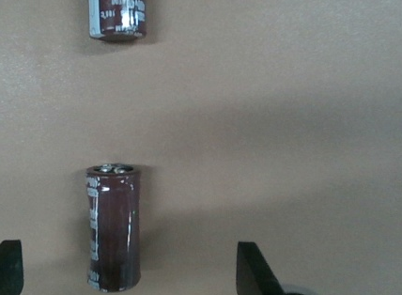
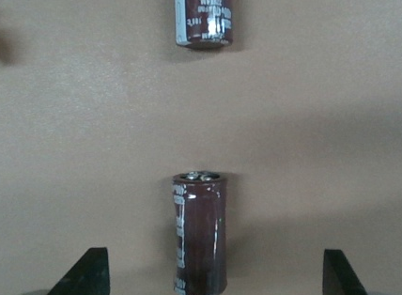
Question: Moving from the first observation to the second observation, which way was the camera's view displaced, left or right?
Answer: Left

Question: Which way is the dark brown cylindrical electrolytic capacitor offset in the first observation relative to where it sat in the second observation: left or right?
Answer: Left

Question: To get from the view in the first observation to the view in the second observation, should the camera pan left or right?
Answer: Left

